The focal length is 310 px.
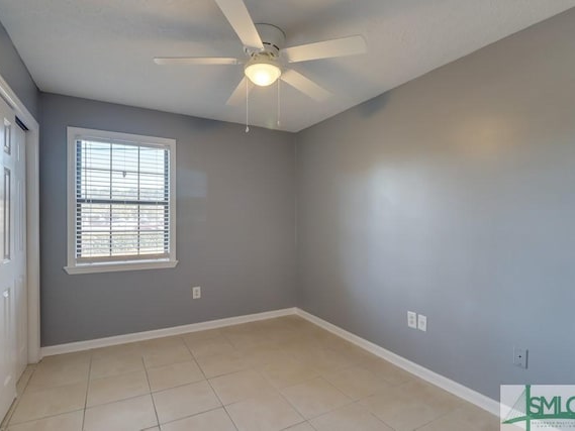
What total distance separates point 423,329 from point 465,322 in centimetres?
36

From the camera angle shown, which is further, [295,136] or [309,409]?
[295,136]

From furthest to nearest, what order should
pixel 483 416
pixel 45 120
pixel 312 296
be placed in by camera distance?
pixel 312 296 → pixel 45 120 → pixel 483 416

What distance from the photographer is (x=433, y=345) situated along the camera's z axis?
244 cm

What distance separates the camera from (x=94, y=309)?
9.96ft

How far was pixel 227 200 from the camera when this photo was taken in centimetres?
370

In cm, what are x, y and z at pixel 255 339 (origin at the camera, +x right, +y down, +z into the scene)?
(-34, 129, 326)

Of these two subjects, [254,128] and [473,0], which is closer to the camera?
[473,0]

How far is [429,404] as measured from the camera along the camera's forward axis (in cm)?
214

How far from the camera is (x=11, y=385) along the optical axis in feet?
6.91

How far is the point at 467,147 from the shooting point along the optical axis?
2.22m

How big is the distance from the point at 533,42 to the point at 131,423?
336 centimetres

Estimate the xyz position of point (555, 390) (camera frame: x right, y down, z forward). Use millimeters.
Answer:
(1541, 1006, 1803)

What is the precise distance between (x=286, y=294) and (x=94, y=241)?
89.3 inches

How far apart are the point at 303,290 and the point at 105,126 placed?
287cm

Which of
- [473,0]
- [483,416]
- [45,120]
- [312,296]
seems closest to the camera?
[473,0]

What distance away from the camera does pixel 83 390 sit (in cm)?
229

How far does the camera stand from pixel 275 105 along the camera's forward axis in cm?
317

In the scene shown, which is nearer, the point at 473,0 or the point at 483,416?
the point at 473,0

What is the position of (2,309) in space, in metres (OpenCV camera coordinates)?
(-1.82, 0.60, 1.99)

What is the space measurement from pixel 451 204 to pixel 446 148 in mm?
422

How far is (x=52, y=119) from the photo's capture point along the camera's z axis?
9.43 ft

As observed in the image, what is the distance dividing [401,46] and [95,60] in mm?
2179
